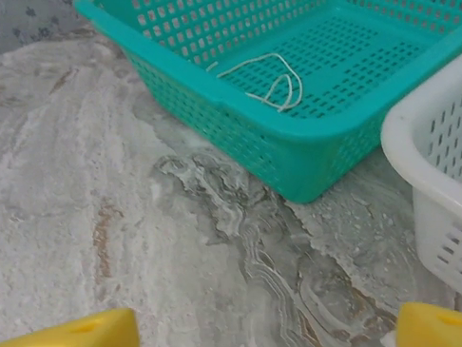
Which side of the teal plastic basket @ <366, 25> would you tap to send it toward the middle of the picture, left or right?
right
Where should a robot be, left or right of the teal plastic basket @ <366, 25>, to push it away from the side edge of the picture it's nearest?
right
